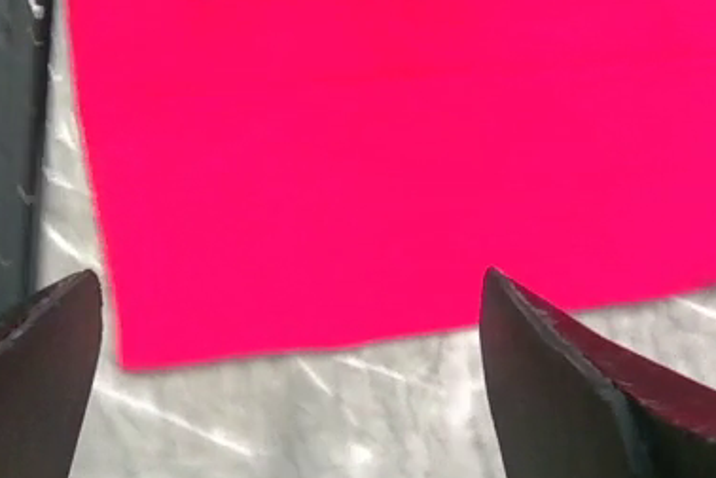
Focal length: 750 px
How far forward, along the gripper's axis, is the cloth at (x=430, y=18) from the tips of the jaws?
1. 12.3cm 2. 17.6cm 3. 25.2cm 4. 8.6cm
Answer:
2. 17.6cm
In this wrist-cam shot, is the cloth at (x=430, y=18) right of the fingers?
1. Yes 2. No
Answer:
1. Yes
